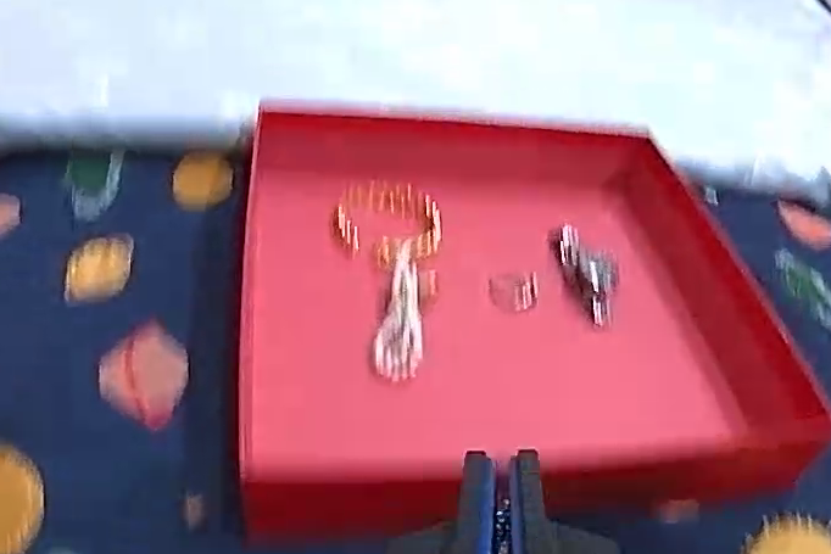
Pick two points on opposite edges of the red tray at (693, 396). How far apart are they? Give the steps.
Actual size ≈ 25.5 cm
Opposite edges: (241, 322), (779, 322)
Size in the image = 779 - 241 = 538 px
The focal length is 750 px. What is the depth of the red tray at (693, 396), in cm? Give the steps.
Distance from the camera = focal length × actual size / size in the image = 750 × 25.5 / 538 = 35.5 cm
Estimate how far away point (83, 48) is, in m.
0.420
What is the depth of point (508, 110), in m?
0.477
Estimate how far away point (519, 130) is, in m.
0.440
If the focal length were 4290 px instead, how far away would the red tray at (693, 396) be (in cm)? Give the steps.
Distance from the camera = focal length × actual size / size in the image = 4290 × 25.5 / 538 = 203.3 cm
